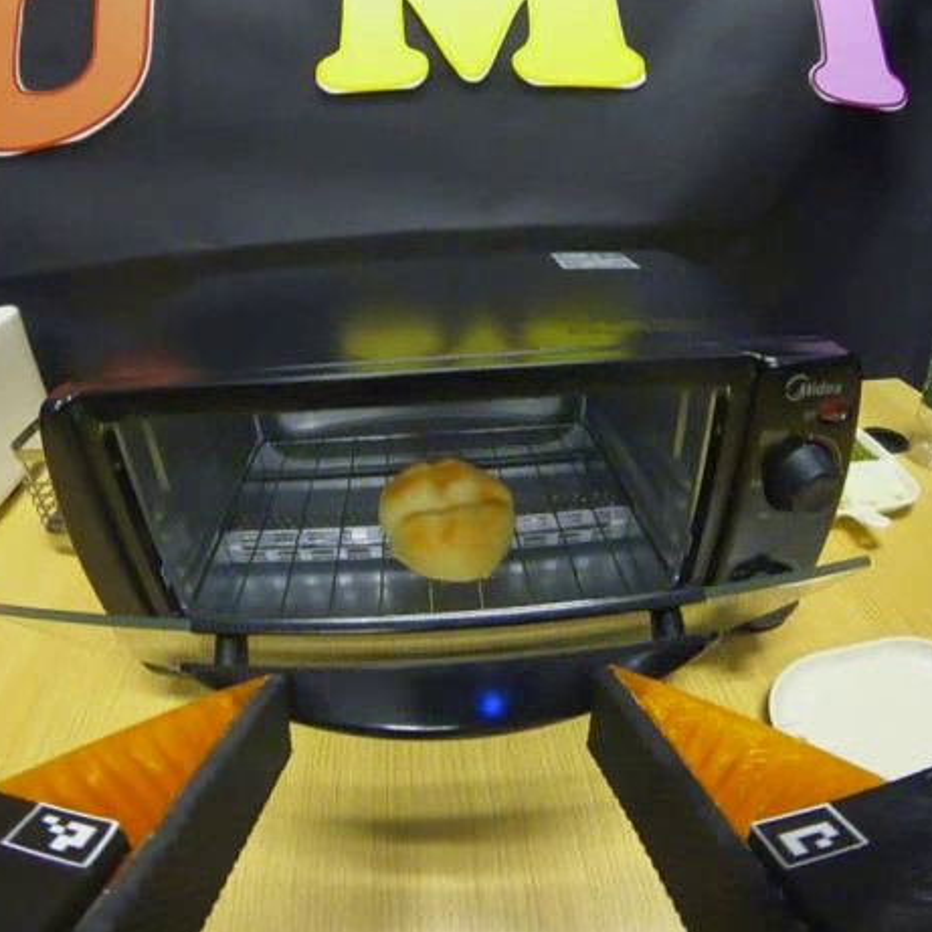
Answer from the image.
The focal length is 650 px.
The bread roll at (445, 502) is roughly 5.9 cm across.
